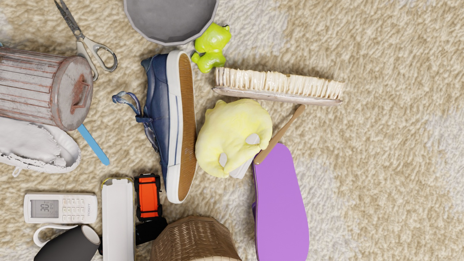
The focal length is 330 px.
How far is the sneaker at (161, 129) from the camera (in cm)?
64.7
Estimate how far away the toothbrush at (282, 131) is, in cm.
69.2
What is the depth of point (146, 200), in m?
0.650
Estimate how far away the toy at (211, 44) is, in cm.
66.4
